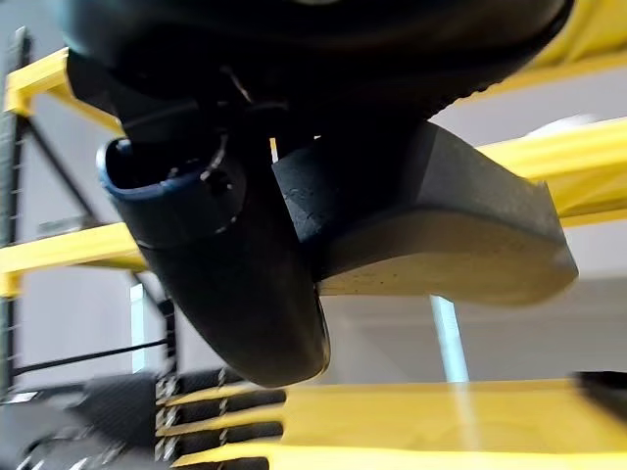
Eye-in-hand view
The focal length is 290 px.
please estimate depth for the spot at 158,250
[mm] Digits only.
71

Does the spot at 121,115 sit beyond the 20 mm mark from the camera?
Yes

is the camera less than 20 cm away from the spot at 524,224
Yes

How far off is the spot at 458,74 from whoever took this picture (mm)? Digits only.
65

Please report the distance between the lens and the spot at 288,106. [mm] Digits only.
68

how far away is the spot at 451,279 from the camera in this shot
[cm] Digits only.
12.5

